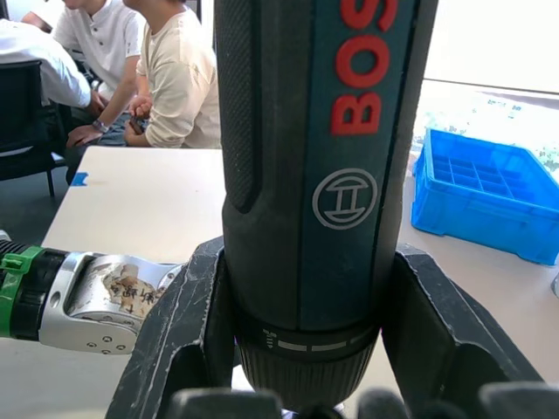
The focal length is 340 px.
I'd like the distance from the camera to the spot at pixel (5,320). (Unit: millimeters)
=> Close to 190 mm.
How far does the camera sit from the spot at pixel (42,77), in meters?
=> Roughly 1.149 m.
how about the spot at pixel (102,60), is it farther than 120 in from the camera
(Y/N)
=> N
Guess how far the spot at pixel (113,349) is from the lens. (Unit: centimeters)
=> Around 20.0 cm.
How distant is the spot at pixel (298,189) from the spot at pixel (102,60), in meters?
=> About 1.626 m, straight-line.
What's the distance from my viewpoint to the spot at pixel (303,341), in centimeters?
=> The depth is 7.2 cm.
